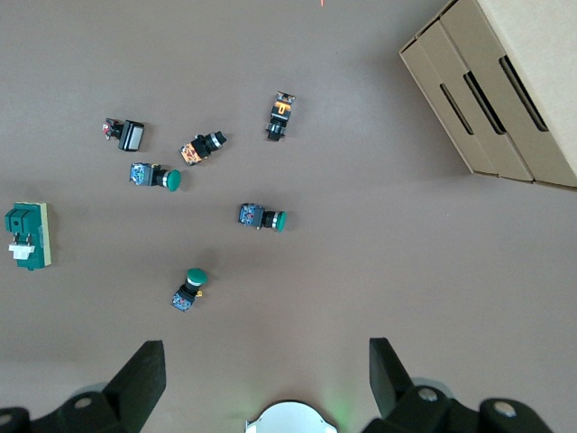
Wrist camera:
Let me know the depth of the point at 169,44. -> 574mm
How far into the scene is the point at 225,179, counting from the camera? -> 618mm
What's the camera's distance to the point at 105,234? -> 647mm
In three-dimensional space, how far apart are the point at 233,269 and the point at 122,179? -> 258mm
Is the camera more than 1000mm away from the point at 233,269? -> No
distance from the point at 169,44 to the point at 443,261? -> 607mm
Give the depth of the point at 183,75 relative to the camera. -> 584mm
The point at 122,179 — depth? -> 624mm
